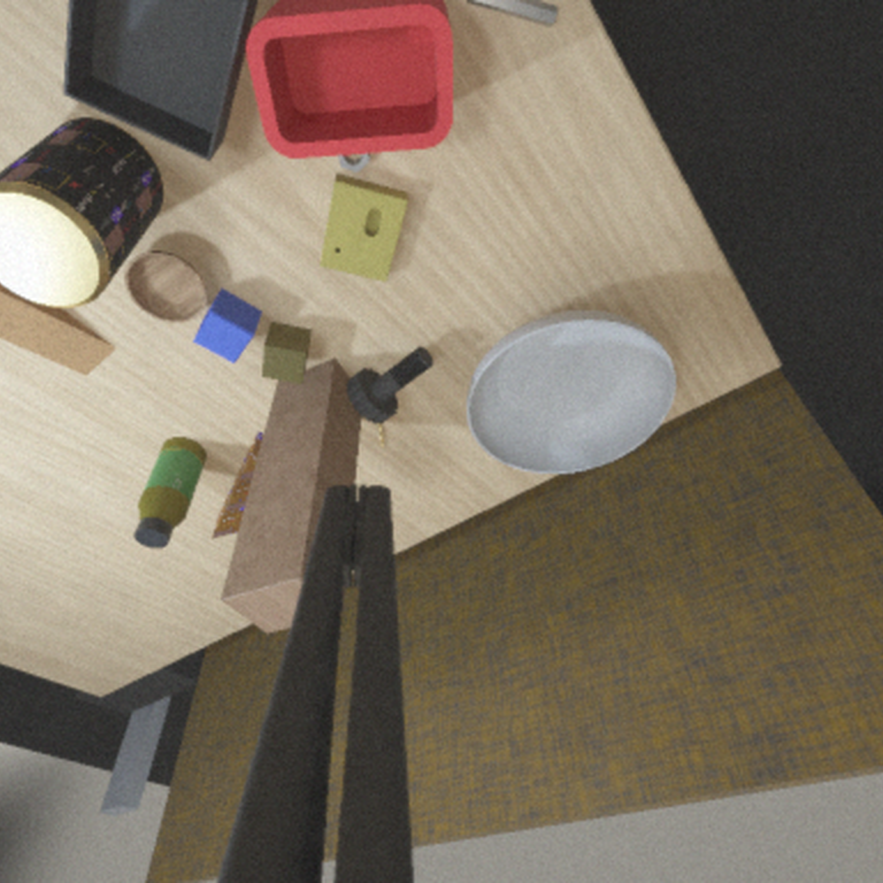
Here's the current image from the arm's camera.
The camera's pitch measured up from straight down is 45 deg.
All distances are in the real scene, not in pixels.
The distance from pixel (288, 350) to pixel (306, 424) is 6.0 cm.
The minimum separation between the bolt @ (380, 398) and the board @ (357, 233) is 5.9 cm.
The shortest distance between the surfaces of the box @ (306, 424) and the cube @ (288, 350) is 0.8 cm.
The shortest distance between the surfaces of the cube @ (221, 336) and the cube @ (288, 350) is 1.0 cm.
